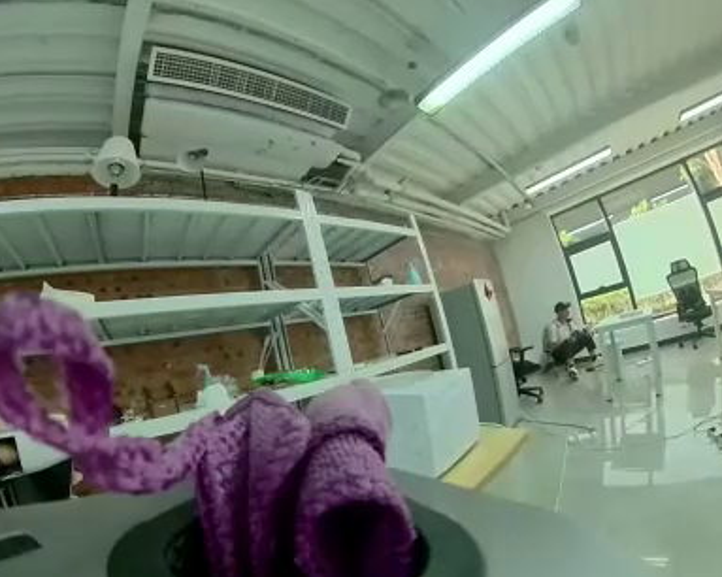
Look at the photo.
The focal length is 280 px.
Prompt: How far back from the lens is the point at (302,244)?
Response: around 6.1 ft

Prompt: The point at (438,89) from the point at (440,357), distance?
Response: around 7.9 ft

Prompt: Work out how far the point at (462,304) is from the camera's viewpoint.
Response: around 9.2 ft

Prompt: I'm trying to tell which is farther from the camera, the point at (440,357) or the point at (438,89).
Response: the point at (440,357)

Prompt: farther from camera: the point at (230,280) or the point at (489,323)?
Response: the point at (489,323)

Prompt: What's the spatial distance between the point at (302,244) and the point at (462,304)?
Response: around 5.7 ft

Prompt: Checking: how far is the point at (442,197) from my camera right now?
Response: around 13.3 ft

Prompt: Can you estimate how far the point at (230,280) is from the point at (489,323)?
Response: around 7.6 ft

